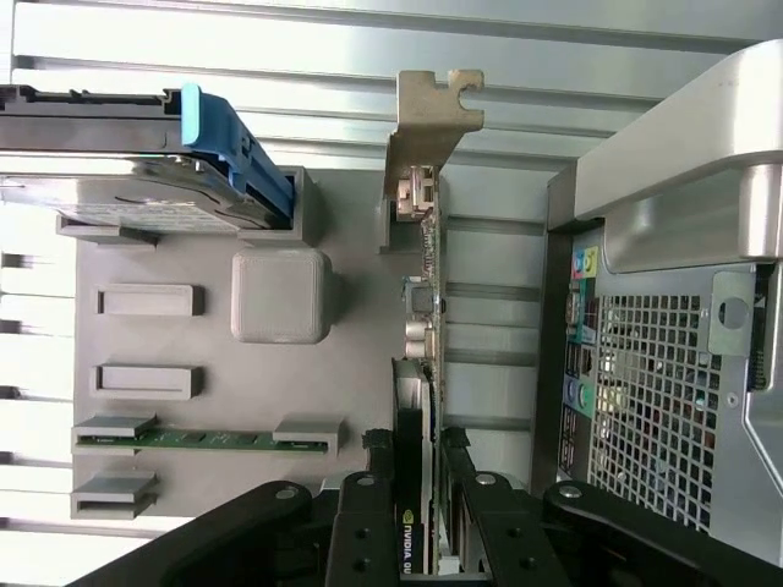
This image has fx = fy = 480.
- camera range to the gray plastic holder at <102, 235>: 25 cm
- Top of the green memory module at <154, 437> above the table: 2 cm
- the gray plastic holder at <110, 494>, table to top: 2 cm
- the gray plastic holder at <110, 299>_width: 2 cm
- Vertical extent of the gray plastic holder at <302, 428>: 2 cm
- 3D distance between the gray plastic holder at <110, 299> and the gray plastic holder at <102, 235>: 4 cm
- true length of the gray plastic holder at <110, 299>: 6 cm
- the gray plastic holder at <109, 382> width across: 2 cm
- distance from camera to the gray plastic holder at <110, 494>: 26 cm
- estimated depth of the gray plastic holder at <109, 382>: 27 cm
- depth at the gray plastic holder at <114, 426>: 26 cm
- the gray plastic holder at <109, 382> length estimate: 6 cm
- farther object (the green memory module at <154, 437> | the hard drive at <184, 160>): the green memory module
